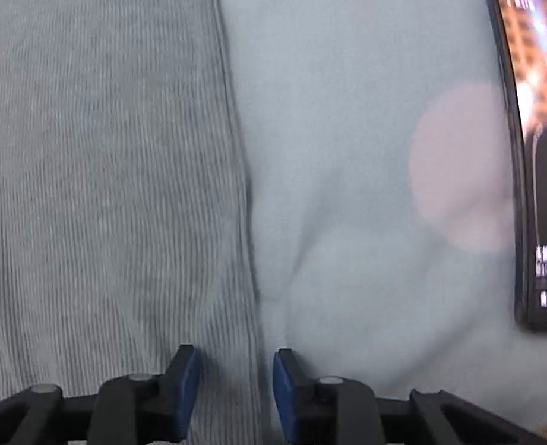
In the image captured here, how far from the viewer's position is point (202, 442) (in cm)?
14.9

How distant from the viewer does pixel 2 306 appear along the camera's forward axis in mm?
181

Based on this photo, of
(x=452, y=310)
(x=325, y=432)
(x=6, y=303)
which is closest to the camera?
(x=325, y=432)

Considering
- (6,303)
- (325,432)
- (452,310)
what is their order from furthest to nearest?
(6,303) → (452,310) → (325,432)

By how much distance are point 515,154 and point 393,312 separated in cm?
8.4

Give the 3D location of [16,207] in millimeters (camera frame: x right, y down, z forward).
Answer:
(-121, -9, 186)

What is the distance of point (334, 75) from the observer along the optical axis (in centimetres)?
18.0

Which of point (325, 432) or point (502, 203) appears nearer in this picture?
point (325, 432)

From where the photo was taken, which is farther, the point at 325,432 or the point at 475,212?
the point at 475,212

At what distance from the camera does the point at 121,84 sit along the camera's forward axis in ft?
0.618

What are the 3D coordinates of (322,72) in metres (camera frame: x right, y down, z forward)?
(0.021, -0.064, 0.181)

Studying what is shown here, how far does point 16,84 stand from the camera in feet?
0.638

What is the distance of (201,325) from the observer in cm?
16.8

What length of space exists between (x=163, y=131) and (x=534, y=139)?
0.158 m

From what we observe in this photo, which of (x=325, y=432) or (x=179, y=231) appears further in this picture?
(x=179, y=231)

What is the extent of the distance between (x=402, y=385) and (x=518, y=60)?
147mm

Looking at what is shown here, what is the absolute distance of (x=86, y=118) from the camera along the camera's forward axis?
0.187 m

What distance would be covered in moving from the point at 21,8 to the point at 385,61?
7.75 inches

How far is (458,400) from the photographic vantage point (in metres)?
0.084

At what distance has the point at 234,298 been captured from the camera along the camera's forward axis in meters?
0.169

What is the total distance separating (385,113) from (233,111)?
6.3 cm

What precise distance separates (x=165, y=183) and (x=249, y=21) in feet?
0.273

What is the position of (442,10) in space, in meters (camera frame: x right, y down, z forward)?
(0.080, -0.099, 0.180)
